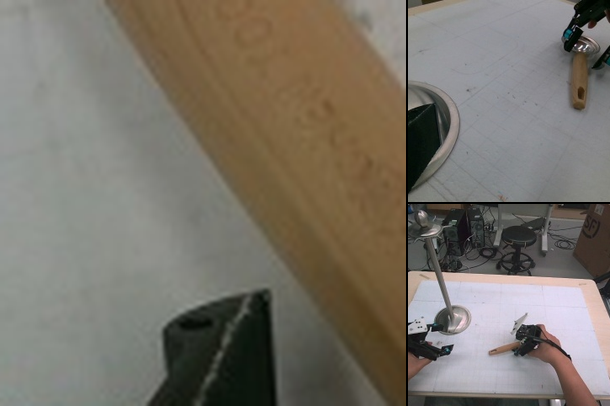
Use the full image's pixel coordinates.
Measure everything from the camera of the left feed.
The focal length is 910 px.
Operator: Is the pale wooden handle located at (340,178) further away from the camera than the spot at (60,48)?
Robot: No.
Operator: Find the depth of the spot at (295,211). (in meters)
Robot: Approximately 0.101 meters.
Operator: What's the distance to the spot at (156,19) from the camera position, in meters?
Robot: Approximately 0.111 meters.
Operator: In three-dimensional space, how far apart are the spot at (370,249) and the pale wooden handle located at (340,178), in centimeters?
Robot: Approximately 0.9 centimeters.
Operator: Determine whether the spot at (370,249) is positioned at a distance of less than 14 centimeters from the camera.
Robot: Yes.
